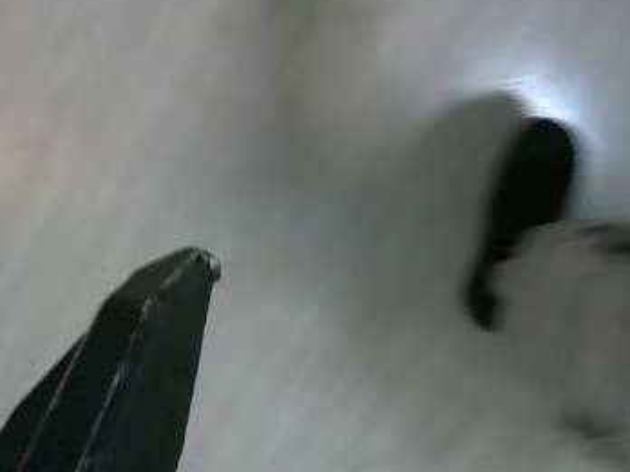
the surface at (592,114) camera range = 58.9 centimetres
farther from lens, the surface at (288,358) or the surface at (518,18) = The surface at (288,358)
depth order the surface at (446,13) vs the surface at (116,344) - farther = The surface at (446,13)
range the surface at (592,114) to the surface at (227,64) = 31.4 centimetres
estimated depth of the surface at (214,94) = 64.5 centimetres
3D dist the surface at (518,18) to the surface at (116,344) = 56.4 centimetres
